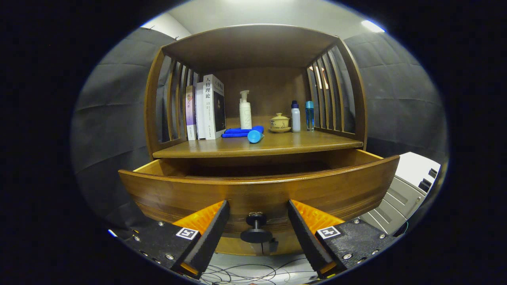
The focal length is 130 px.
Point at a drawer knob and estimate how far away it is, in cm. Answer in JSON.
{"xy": [254, 236], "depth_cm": 10.4}
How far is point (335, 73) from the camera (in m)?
0.285
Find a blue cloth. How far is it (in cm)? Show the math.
Pixel: (233, 133)
Edges: (221, 134), (263, 129)
Apparent size = √((263 - 221)² + (134 - 129)²) = 42 px
Actual size ≈ 15.1 cm
Depth = focal length × actual size / apparent size = 130 × 15.1 / 42 = 46.7 cm
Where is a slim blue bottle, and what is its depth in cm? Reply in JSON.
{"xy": [310, 120], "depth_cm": 49.6}
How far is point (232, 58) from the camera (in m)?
0.397
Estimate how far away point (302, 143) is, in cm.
27.6
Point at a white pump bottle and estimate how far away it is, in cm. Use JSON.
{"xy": [245, 112], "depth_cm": 46.8}
